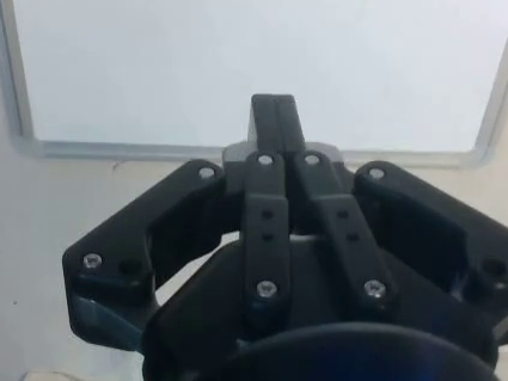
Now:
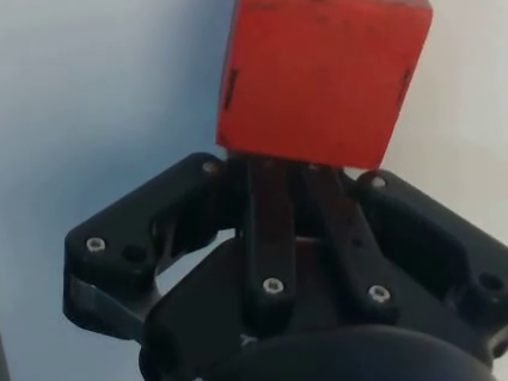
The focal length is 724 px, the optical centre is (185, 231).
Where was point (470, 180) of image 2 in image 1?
out of view
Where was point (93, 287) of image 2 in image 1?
moved
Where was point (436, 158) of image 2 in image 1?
out of view
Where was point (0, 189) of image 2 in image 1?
out of view
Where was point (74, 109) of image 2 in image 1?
out of view
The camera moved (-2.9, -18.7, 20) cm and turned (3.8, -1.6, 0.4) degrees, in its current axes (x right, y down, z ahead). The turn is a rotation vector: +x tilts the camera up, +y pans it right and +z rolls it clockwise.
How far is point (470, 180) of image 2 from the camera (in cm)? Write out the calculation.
In image 1: out of view, so can't triangulate
Depth by eye ≈ 26.9 cm
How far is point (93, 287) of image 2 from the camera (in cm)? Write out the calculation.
In image 1: it moved, so can't triangulate
Depth by eye ≈ 15.8 cm
